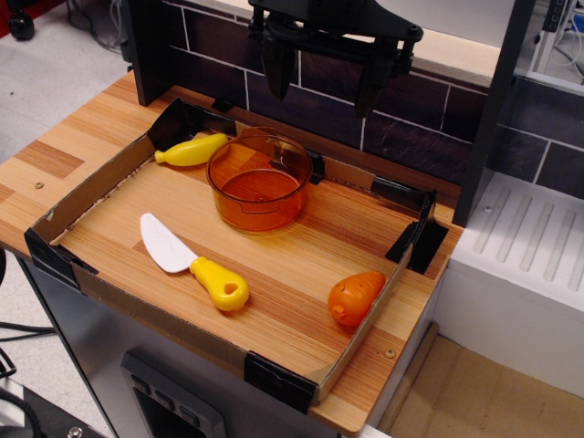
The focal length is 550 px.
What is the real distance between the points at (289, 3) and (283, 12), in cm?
0.9
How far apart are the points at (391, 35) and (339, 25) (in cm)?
3.0
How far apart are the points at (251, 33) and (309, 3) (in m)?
0.048
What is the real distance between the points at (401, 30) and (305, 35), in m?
0.059
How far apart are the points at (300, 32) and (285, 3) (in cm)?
2.1
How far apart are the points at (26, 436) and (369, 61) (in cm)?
27.1
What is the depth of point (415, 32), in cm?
31.7
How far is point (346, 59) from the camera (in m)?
0.340
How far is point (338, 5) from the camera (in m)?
0.303
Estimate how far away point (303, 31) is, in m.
0.340
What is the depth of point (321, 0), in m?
0.304
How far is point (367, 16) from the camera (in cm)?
32.2
